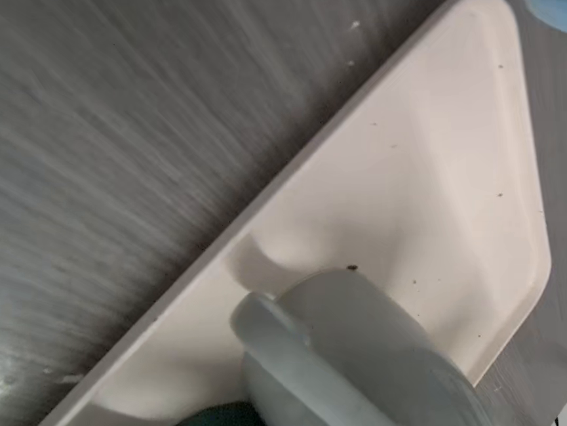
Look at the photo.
- Checking: how far is the spot at (x=261, y=50) from my camera right now?
[A] 3.2 centimeters
[B] 15.4 centimeters
[C] 7.0 centimeters
[D] 33.5 centimeters
- B
- distance the spot at (x=239, y=221) and the spot at (x=184, y=138)
[A] 5.6 centimeters
[B] 3.4 centimeters
- B
- Camera-to-spot at (x=239, y=221) range?
[A] 25.2 centimeters
[B] 17.1 centimeters
- B
- Say which is nearer to the lens: the spot at (x=46, y=222) or the spot at (x=309, y=77).
[A] the spot at (x=309, y=77)
[B] the spot at (x=46, y=222)
- B
- Tell me the distance between the camera and the spot at (x=233, y=65).
[A] 8.5 centimeters
[B] 15.2 centimeters
- B
- Estimate the camera's range to the spot at (x=263, y=2).
[A] 22.5 centimeters
[B] 14.8 centimeters
- B
